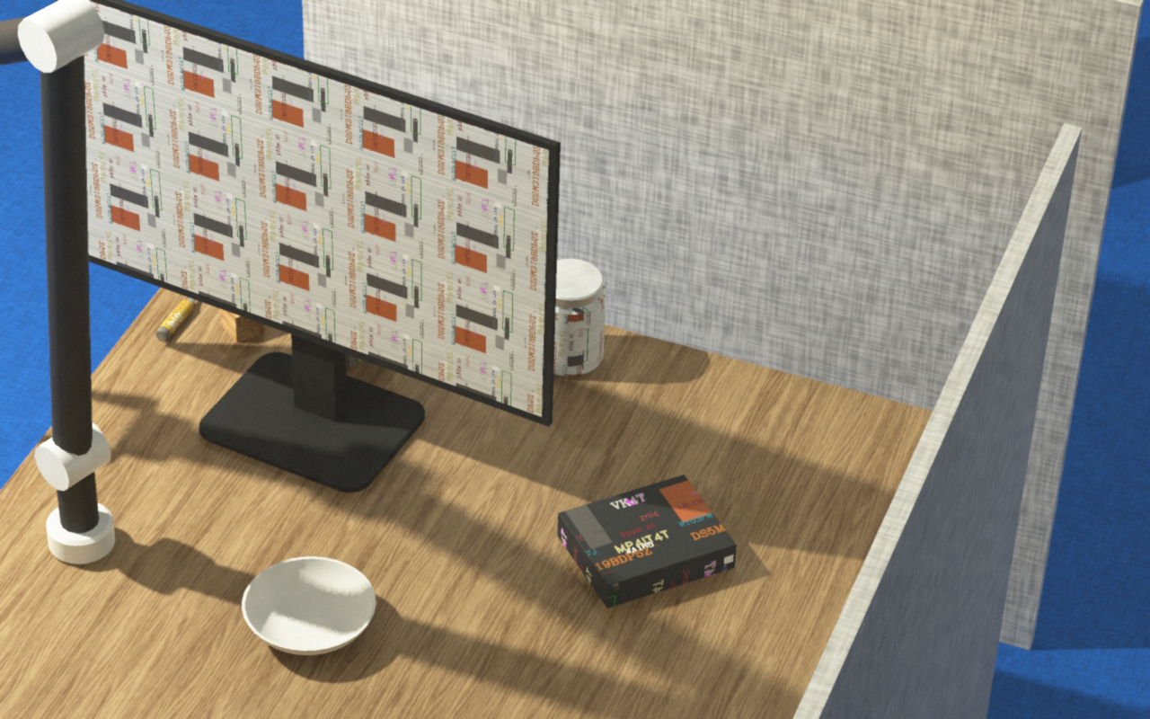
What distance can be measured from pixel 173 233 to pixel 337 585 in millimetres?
450

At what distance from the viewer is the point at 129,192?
345.4cm

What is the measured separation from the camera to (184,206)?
3.425m

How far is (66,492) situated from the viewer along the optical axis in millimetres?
3305

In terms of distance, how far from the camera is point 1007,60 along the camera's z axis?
362.0 cm

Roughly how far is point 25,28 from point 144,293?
182.7cm

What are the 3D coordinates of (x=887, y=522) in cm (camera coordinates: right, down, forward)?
(28.3, 14.8, 281.3)

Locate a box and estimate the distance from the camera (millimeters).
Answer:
[646, 541], 3355 millimeters

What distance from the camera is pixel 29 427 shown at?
4.464 m

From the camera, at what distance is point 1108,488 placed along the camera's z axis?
4426mm

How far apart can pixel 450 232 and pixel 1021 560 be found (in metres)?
1.163

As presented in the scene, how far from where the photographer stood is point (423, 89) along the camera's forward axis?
3968mm

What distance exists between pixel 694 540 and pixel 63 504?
2.228 ft

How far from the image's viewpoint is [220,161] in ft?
11.012

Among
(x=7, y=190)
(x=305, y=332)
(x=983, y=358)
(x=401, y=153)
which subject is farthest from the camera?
(x=7, y=190)

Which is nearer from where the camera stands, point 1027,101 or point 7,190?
point 1027,101

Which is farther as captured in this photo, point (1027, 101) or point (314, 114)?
point (1027, 101)

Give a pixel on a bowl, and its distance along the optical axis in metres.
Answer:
[309, 605], 3.311 metres

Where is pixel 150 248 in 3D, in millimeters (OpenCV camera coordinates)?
(-477, -125, 3492)
